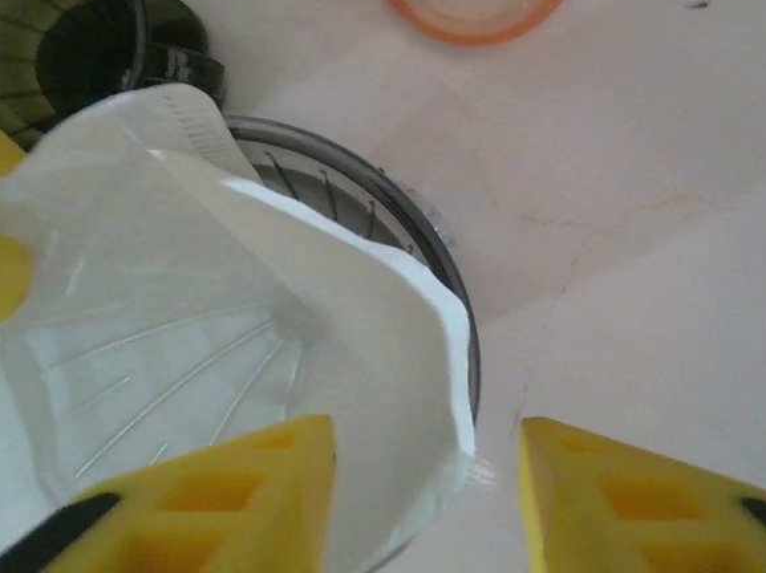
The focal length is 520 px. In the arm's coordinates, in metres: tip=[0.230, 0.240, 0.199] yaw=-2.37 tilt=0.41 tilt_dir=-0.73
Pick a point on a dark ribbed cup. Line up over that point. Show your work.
Dark ribbed cup: at (64, 29)
Going straight down, the gripper lands at: (435, 299)
Offset right in the picture ~ -0.179 m
Offset up in the picture ~ 0.130 m
Picture right, in the arm's axes = (cos(yaw), sin(yaw)) = (cos(-2.37), sin(-2.37)) = (-0.717, -0.697)
Picture up, in the arm's axes = (-sin(yaw), cos(yaw)) = (0.697, -0.717)
Move = offset right * picture right + offset up * picture up = -0.179 * (-0.717, -0.697) + 0.130 * (0.697, -0.717) = (0.219, 0.032) m
Target = tip + move = (0.230, 0.240) + (0.219, 0.032) = (0.449, 0.272) m
Distance to move = sqrt(0.219**2 + 0.032**2) = 0.221 m
Lined up before the move (within 0.02 m)? 0.221 >= 0.02, so no
